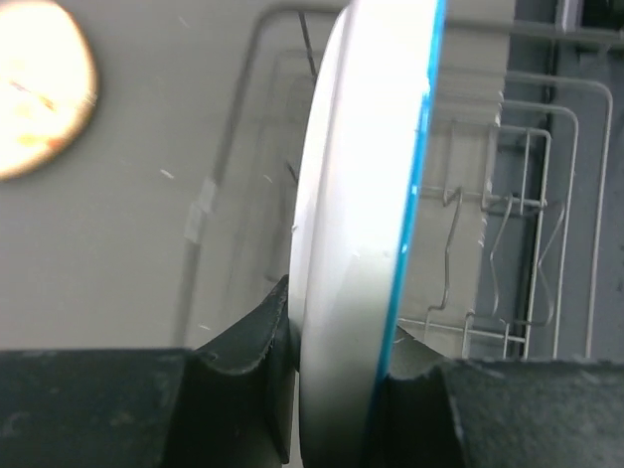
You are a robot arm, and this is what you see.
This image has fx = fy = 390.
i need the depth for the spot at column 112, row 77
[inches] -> The spot at column 112, row 77 sits about 16.7 in away.
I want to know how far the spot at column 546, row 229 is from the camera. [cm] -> It's roughly 30.6 cm from the lens.
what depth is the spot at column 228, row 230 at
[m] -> About 0.365 m from the camera.
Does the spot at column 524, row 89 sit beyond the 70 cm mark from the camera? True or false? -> False
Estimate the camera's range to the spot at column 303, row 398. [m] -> It's 0.071 m away.
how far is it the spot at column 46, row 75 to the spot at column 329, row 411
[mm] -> About 514 mm apart.
